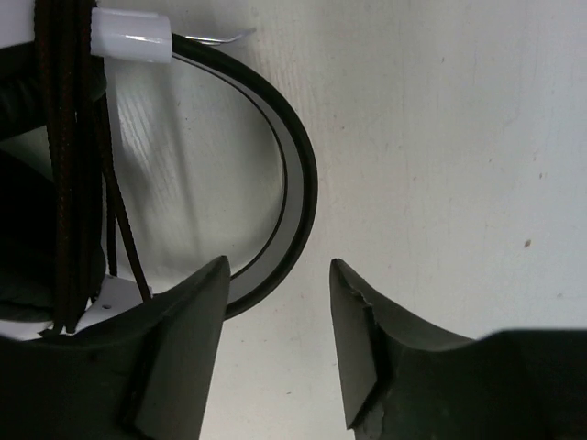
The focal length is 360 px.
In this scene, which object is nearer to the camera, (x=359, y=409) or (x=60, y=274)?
(x=359, y=409)

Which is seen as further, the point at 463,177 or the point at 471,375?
the point at 463,177

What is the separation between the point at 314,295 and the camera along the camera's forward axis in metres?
0.265

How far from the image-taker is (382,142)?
8.84 inches

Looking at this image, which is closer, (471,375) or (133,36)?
(471,375)

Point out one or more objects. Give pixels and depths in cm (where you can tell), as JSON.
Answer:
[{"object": "cord", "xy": [69, 165]}, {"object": "headband", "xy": [298, 183], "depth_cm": 21.0}]

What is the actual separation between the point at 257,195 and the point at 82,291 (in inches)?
4.30

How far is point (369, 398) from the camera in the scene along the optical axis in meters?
0.074

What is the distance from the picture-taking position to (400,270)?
26.9 cm

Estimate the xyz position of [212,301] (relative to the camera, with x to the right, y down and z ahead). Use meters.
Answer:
(-0.027, 0.025, 0.118)

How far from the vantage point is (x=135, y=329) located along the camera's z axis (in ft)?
0.243

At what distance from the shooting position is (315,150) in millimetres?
220

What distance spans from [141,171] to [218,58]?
8.9 centimetres

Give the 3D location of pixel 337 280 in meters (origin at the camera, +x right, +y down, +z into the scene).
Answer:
(0.015, 0.019, 0.125)

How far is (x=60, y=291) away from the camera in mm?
148

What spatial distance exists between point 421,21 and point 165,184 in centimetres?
17.3

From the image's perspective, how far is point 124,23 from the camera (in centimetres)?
12.8

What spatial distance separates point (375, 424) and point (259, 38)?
185 millimetres
